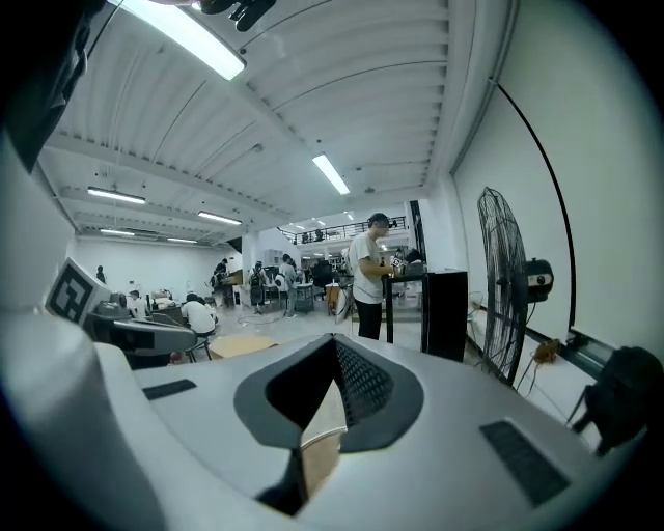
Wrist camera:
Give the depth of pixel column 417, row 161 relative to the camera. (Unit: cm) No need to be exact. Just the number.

244

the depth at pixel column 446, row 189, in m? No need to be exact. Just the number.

2.25

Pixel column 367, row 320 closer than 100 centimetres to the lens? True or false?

False.

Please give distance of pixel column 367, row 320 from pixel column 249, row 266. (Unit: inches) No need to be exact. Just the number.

190

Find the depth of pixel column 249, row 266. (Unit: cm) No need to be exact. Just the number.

504

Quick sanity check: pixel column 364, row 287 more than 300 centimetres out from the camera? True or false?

False.

